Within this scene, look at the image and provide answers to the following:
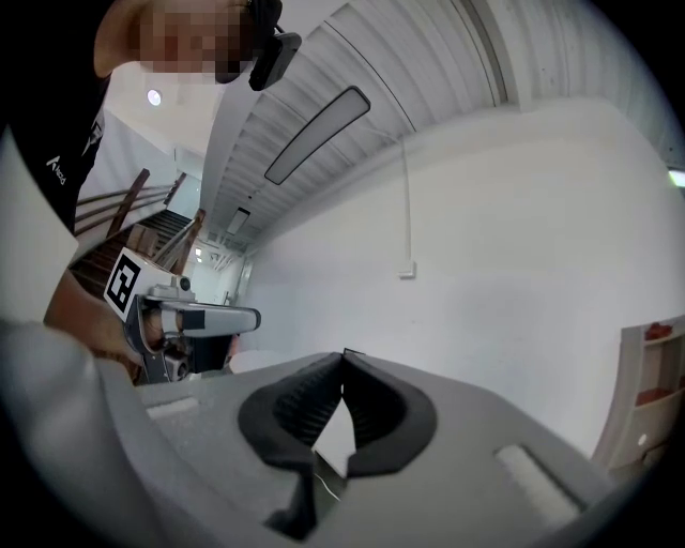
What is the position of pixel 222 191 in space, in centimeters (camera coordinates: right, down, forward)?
(-210.8, -142.2, 228.8)

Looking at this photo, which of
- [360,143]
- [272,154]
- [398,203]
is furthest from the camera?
[272,154]

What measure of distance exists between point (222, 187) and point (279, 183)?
1.572 metres

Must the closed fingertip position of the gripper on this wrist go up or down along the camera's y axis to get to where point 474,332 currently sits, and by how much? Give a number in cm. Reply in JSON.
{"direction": "down", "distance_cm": 20.9}

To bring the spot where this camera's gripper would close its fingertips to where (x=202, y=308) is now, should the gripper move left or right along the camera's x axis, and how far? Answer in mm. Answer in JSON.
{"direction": "left", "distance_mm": 134}

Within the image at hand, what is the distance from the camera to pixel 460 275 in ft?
2.198

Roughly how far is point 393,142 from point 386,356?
1.864m

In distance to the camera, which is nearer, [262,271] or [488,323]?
[488,323]

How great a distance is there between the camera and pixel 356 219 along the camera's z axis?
1324 millimetres

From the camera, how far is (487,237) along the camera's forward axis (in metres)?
0.620

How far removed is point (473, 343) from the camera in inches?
21.28

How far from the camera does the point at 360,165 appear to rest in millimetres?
1600

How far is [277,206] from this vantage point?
2.671 metres

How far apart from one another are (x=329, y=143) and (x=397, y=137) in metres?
0.714

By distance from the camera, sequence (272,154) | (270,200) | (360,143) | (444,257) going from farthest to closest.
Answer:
(270,200) → (272,154) → (360,143) → (444,257)

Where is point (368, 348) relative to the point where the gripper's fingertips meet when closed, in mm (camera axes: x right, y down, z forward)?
(165, 395, 773)

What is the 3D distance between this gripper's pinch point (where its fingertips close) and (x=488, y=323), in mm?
772

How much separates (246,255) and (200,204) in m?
1.938

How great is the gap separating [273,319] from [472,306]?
1.898 meters

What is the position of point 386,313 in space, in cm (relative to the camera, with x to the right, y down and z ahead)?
(25.8, 23.7, 88.3)

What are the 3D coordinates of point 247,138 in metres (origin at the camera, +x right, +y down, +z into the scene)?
(-1.079, -1.532, 1.384)

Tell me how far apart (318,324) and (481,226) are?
1.250m

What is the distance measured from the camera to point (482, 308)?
56.2 centimetres

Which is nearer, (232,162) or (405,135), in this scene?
(405,135)

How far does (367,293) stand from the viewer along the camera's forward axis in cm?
101.6

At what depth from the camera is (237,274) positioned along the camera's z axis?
4.040 m

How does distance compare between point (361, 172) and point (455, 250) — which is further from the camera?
point (361, 172)
